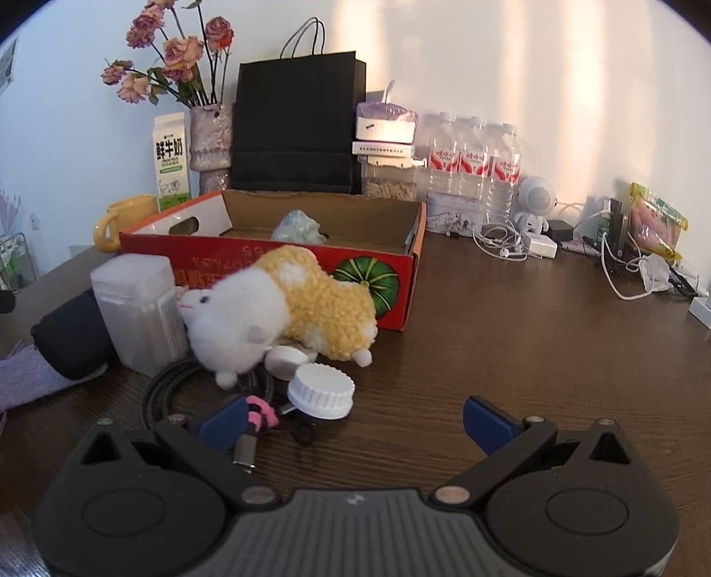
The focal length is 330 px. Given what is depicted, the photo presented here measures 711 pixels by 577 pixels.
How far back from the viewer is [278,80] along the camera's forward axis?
50.3cm

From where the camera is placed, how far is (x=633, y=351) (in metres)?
0.281

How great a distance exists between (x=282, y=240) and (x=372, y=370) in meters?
0.202

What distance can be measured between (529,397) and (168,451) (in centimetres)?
24.1

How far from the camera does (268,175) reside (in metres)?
0.604

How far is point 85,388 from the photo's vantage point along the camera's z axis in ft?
0.647

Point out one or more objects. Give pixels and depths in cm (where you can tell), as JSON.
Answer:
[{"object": "clear jar", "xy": [137, 310]}, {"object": "red box", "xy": [244, 252], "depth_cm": 28.2}, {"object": "fluffy toy", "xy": [284, 310], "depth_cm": 21.2}]

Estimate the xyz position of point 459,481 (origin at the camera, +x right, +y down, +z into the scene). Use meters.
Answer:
(0.021, 0.034, 0.061)

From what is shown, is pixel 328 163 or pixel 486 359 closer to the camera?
pixel 486 359

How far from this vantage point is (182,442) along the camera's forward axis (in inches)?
2.80

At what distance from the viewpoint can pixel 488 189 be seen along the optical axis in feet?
1.944

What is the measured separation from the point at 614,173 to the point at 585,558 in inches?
32.69

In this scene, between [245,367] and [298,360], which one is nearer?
[245,367]

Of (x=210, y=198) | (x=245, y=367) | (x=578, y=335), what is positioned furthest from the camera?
(x=210, y=198)

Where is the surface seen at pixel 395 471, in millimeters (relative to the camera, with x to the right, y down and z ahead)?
(22, 86, 174)

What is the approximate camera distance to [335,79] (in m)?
0.478

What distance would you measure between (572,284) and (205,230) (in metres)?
0.571

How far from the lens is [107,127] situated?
69.6 centimetres
